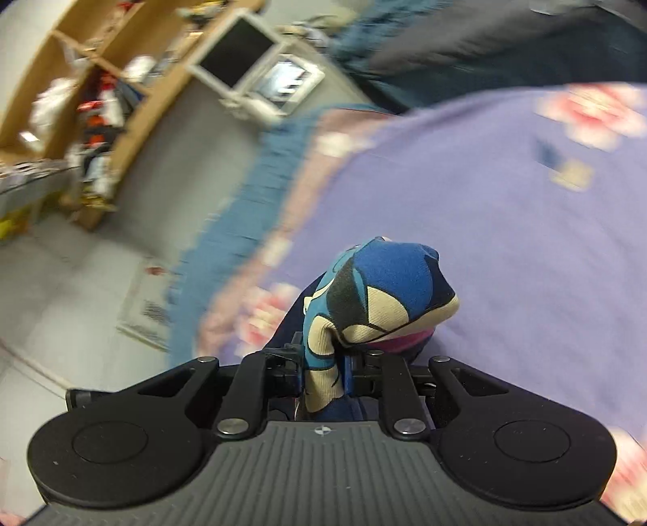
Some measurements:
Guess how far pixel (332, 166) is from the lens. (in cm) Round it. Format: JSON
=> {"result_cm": 61}
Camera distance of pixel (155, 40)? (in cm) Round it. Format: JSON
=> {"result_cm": 93}
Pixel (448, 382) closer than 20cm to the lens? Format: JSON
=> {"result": true}
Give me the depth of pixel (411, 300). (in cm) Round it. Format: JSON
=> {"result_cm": 9}
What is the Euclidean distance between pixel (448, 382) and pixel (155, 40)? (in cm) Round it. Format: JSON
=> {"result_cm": 166}
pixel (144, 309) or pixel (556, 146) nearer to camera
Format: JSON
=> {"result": "pixel (556, 146)"}
